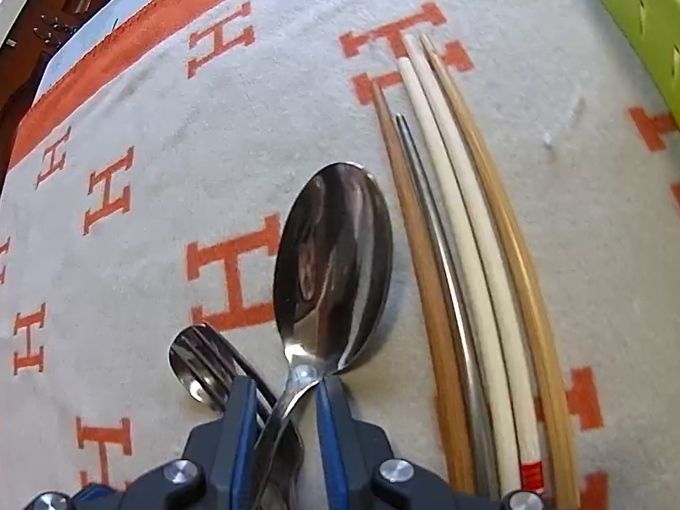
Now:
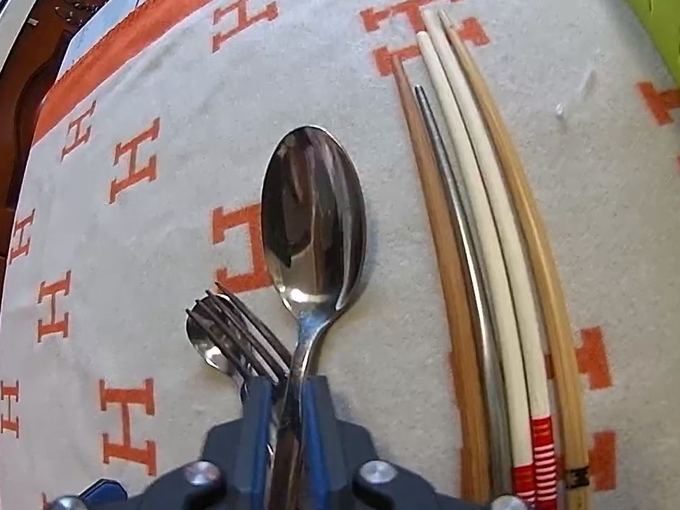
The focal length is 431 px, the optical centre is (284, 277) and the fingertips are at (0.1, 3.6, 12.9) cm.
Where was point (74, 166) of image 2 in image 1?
[49, 194]
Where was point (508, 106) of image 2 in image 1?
[494, 135]
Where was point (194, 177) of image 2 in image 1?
[168, 209]
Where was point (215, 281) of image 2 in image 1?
[190, 319]
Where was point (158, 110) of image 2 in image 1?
[133, 137]
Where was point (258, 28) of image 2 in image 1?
[235, 53]
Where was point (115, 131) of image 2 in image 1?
[90, 159]
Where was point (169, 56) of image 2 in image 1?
[145, 81]
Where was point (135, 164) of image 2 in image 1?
[109, 194]
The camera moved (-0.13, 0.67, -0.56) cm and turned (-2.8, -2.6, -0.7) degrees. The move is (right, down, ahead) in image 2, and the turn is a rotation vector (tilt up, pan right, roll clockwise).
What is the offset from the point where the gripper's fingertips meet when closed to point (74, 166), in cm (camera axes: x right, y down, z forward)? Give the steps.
In image 1: (49, 194)
Lens distortion: too large to triangulate
Depth by eye ~ 29.5 cm
Right of the camera ~ -16.2 cm
Down from the camera ~ -8.6 cm
Offset = (right, down, depth) - fingertips = (-16.2, -8.6, 29.5) - (0.1, 3.6, 12.9) = (-16.3, -12.2, 16.6) cm
Would the fingertips close on that exact spot? no
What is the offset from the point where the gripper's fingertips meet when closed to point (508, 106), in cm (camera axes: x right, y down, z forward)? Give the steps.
In image 1: (494, 135)
Lens distortion: too large to triangulate
Depth by eye ~ 12.0 cm
Right of the camera ~ 7.4 cm
Down from the camera ~ -5.7 cm
Offset = (right, down, depth) - fingertips = (7.4, -5.7, 12.0) - (0.1, 3.6, 12.9) = (7.3, -9.3, -0.9) cm
Would the fingertips close on that exact spot? no
